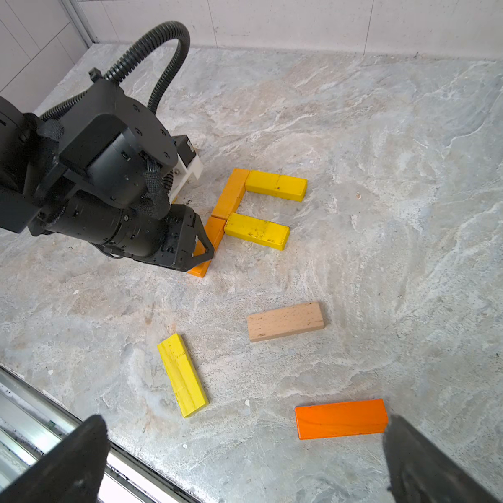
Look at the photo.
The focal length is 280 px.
In the pointing direction, the distance still to close between the jaws and the deep orange block near (349, 418) is 13.1 centimeters.
Of the yellow block near (178, 365) and the yellow bar near (287, 187), the fingers are closer to the yellow block.
The side of the gripper that the deep orange block near (349, 418) is on is the right.
